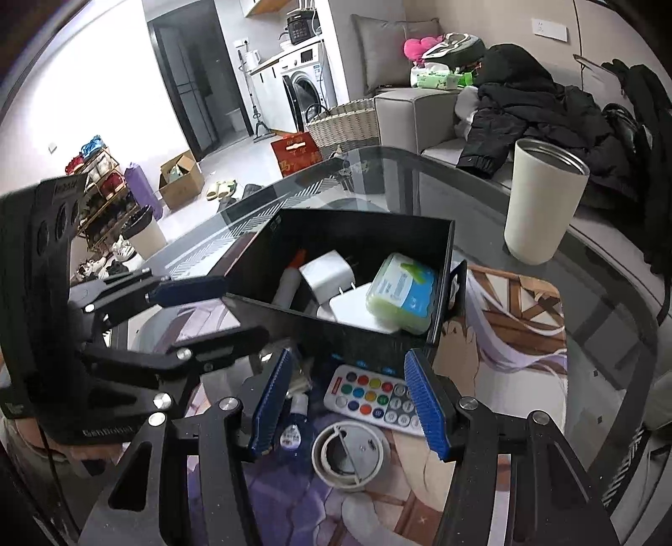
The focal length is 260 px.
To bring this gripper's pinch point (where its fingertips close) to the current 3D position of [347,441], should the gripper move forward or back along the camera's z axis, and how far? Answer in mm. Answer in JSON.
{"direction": "forward", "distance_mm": 26}

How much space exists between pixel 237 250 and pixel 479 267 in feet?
1.04

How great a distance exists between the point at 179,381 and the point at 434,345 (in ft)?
0.42

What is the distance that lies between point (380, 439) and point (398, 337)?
0.269 ft

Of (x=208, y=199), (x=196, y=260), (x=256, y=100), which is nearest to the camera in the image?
(x=196, y=260)

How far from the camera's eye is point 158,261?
1.371 feet

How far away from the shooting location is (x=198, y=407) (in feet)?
0.66

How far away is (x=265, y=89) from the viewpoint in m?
1.88

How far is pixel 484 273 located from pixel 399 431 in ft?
0.58

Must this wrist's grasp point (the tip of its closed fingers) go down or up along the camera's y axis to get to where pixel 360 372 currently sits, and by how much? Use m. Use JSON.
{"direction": "down", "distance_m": 0.028}

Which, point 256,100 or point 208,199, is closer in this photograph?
point 208,199

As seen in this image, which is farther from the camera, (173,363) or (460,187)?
(460,187)

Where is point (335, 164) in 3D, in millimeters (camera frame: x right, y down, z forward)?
(-27, -269, 503)

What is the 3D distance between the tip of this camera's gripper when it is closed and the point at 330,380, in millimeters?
84

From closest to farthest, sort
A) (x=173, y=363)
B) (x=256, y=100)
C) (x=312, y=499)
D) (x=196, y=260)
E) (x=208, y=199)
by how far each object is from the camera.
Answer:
(x=173, y=363) < (x=312, y=499) < (x=196, y=260) < (x=208, y=199) < (x=256, y=100)

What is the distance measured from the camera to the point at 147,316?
0.33 metres

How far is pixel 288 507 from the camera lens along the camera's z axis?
13.8 centimetres

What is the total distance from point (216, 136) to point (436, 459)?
3720 millimetres

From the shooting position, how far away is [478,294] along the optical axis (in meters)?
0.23

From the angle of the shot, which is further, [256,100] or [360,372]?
[256,100]

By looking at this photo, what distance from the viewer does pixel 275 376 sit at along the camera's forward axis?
9.5cm

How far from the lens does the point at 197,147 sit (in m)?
2.26

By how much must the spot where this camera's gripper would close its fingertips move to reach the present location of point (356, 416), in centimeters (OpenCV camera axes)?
(0.5, 5.6, 4.6)

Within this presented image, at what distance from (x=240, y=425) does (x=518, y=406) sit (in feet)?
0.64

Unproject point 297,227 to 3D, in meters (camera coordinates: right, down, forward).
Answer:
(-0.053, -0.067, 0.262)

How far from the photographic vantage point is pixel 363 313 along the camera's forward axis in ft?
0.68

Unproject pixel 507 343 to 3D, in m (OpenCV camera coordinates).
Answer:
(0.141, 0.046, 0.192)
